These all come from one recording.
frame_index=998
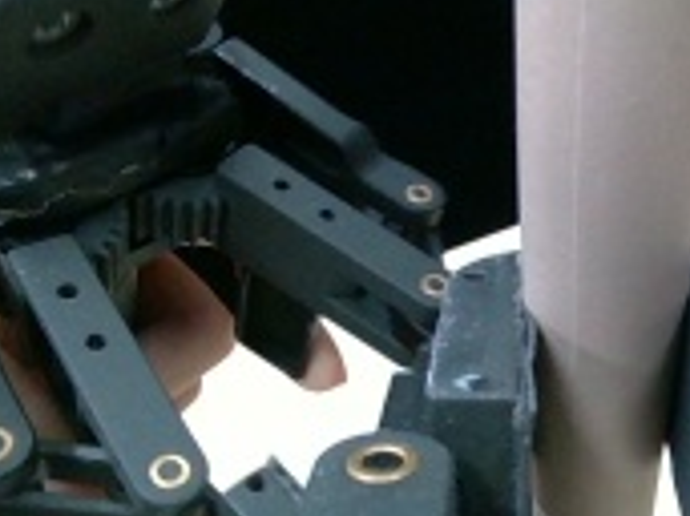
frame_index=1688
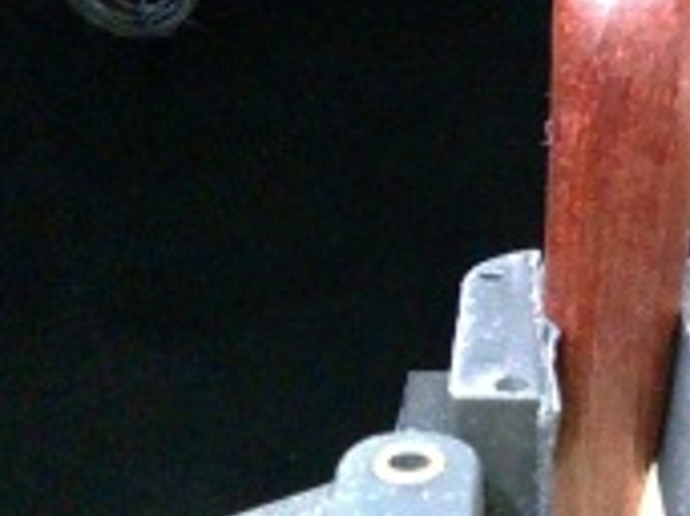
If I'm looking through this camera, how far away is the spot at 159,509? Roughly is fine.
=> 123 centimeters.
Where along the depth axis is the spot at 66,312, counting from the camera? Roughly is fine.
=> 108 centimeters.
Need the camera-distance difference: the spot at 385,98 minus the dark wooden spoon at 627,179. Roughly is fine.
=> 100 centimeters.
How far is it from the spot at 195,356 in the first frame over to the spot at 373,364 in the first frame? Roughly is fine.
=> 28 centimeters.
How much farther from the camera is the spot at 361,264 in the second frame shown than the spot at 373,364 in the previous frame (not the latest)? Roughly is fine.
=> 69 centimeters.
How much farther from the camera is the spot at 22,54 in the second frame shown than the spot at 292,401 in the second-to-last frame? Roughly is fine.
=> 49 centimeters.
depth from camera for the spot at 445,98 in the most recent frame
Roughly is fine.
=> 111 centimeters.
